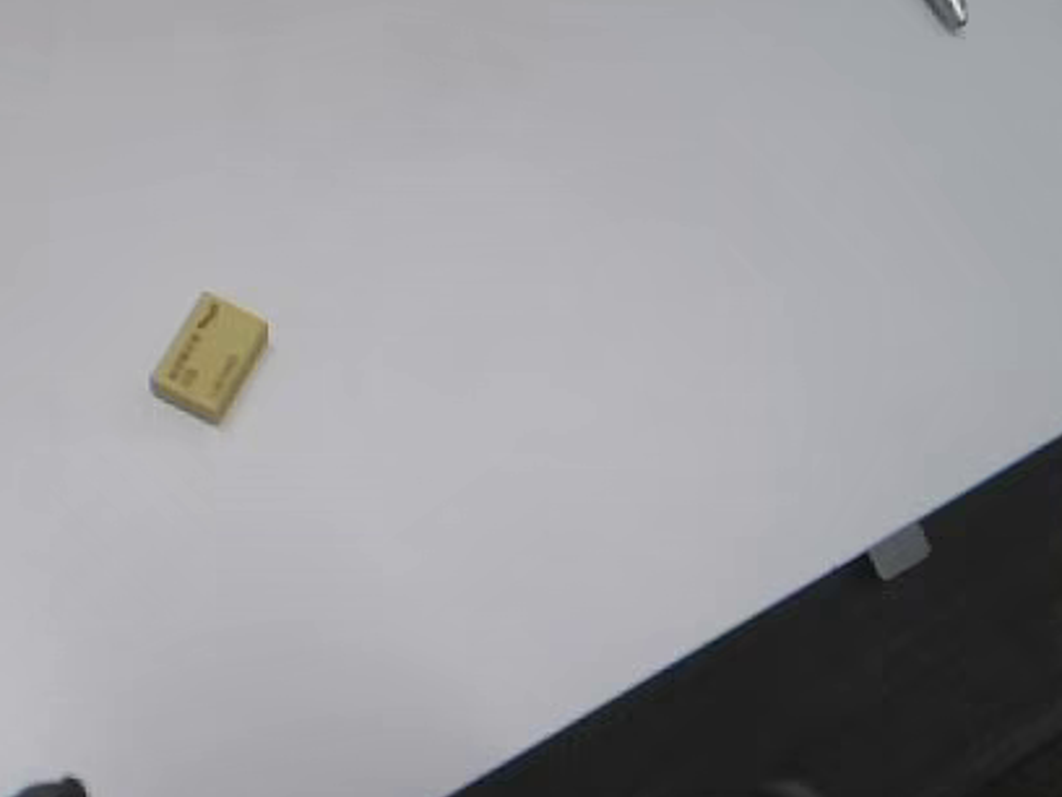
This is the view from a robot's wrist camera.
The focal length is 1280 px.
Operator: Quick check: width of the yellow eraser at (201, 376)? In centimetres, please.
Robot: About 2.0 cm.
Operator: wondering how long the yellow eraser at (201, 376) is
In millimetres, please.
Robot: About 30 mm.
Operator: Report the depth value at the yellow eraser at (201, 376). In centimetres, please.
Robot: About 32.7 cm.
